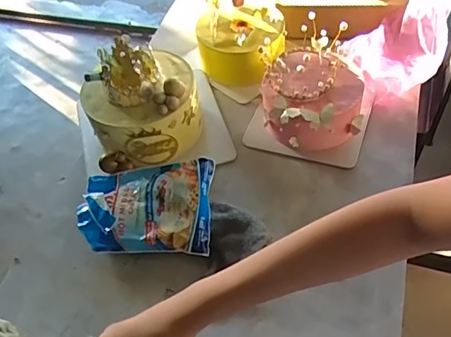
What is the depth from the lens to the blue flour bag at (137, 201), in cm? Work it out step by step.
Opposite edges: (75, 212), (210, 212)
Physical size across the line of sight ≈ 21.6 cm
Size in the image = 210 - 75 = 135 px
Focal length ≈ 450 px
Distance from the camera = focal length * physical size / size in the image = 450 * 21.6 / 135 = 72.0 cm
